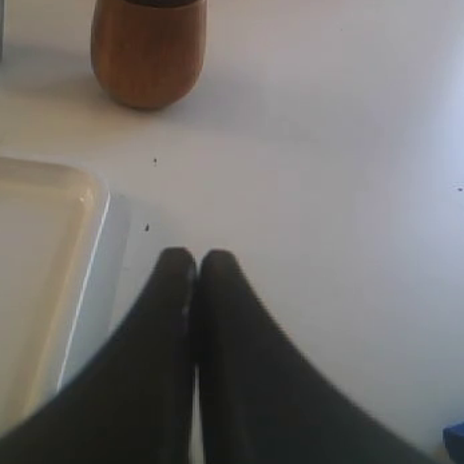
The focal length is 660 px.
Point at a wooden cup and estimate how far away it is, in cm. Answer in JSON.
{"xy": [149, 22], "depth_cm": 39.0}
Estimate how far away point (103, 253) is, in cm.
33.2
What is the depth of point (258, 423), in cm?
6.7
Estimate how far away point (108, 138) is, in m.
0.41
